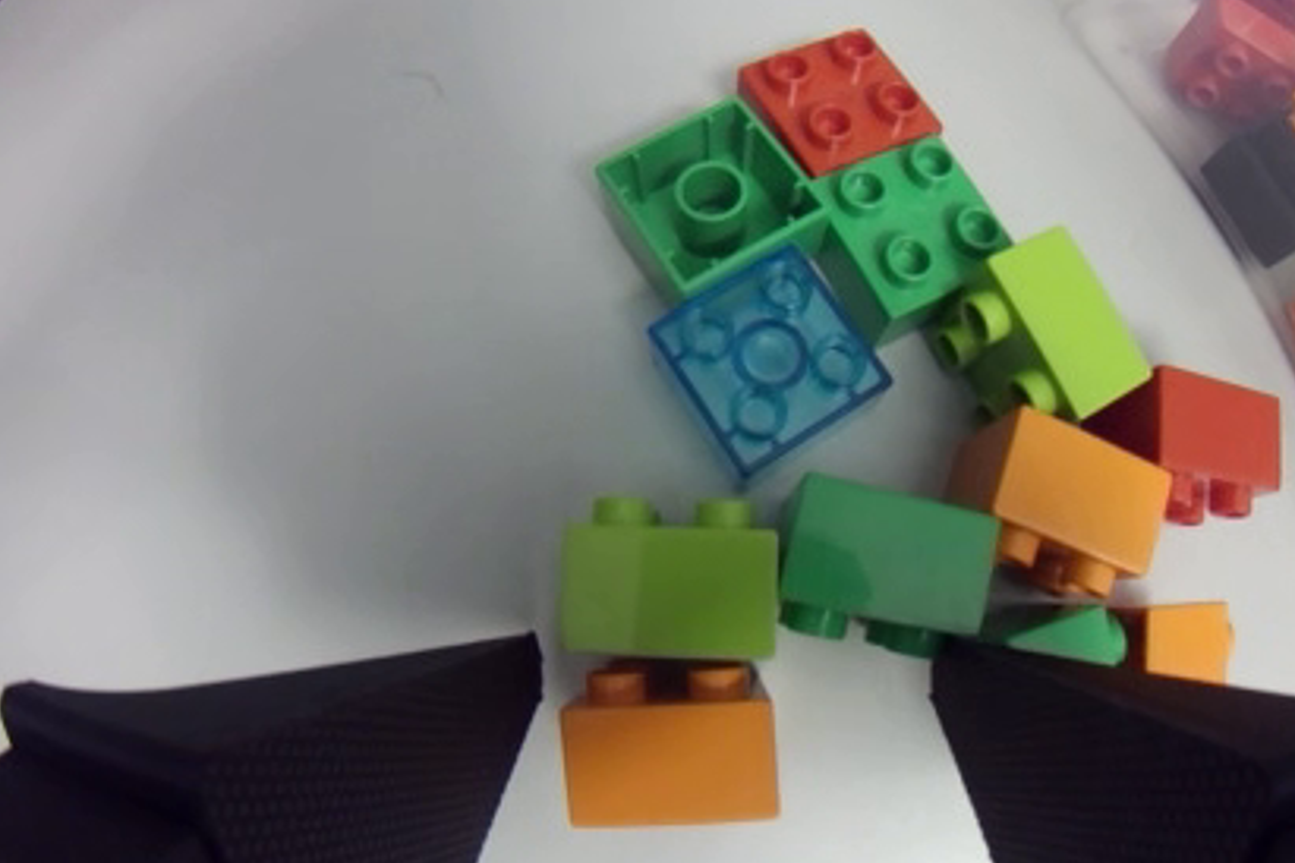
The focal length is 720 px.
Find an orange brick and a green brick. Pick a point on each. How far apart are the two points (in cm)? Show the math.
Orange brick: at (675, 754), depth ≈ 9.7 cm
Green brick: at (669, 577), depth ≈ 10.1 cm
Difference across the image ≈ 2.6 cm
Depth difference = 10.1 - 9.7 = 0.4 cm
Straight-line distance = √(difference across the image² + depth difference²) = √(2.6² + 0.4²) = 2.6 cm
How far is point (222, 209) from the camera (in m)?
0.142
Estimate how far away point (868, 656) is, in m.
0.131
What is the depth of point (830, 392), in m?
0.123
